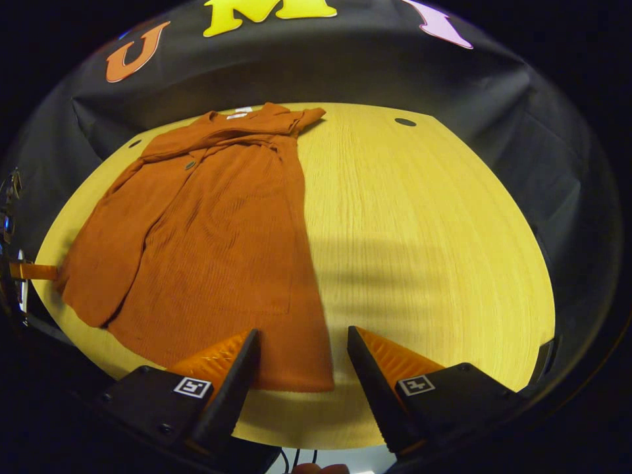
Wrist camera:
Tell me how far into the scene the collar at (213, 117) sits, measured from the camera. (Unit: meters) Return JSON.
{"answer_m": 0.429}

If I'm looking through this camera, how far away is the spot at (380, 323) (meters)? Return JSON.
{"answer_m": 0.148}

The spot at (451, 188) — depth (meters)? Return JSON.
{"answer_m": 0.256}

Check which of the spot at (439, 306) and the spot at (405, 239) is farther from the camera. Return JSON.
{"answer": "spot at (405, 239)"}

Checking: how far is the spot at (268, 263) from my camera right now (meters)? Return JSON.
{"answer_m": 0.179}

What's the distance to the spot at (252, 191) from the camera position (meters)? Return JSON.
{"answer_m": 0.240}

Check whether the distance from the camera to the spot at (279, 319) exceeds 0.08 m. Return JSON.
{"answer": true}

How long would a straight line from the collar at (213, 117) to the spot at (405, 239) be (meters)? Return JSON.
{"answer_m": 0.563}

